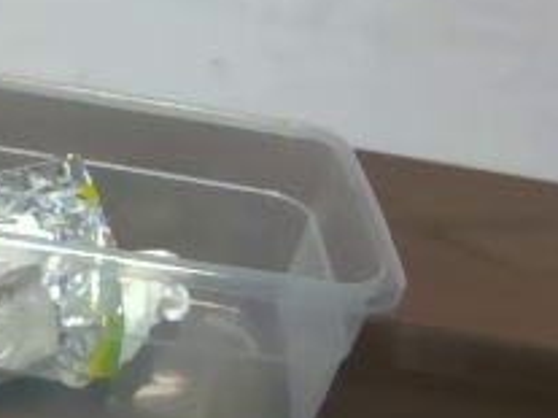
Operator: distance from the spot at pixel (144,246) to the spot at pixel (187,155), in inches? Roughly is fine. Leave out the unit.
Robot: 2
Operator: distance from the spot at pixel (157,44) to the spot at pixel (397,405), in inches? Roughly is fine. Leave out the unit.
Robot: 12
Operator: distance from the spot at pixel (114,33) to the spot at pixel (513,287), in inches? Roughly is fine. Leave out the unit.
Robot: 11
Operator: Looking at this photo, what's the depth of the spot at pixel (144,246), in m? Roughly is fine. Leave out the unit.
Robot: 0.41
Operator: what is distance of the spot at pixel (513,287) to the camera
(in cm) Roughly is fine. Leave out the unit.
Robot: 52
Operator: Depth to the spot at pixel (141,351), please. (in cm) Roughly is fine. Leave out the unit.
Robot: 29
